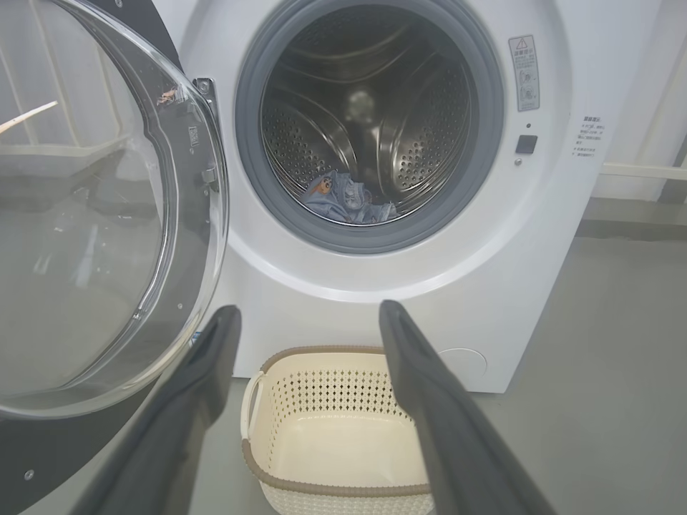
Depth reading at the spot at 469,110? ~42.3 cm
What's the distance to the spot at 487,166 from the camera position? ~44.1 cm
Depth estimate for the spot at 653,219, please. ~126.7 cm
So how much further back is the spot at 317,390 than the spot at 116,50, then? ~35.1 cm
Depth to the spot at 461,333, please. ~55.7 cm
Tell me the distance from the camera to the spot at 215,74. ~38.7 cm
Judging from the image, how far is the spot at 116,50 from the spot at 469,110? ~36.9 cm
